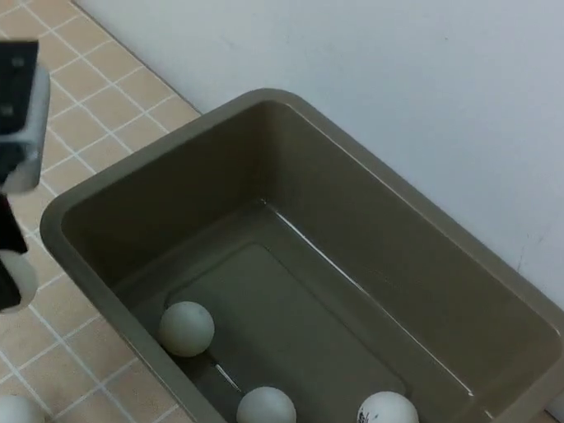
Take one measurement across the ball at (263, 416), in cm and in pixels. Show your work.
Real span: about 3.9 cm
Edges: (236, 416), (295, 416)
Span in the image = 295 - 236 = 59 px
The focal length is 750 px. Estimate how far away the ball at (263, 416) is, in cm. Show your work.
Distance = focal length * real span / span in the image = 750 * 3.9 / 59 = 49.6 cm
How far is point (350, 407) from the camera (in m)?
0.527
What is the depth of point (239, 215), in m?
0.616
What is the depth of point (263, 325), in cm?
56.0
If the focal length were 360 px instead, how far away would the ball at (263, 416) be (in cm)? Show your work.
Distance = focal length * real span / span in the image = 360 * 3.9 / 59 = 23.8 cm
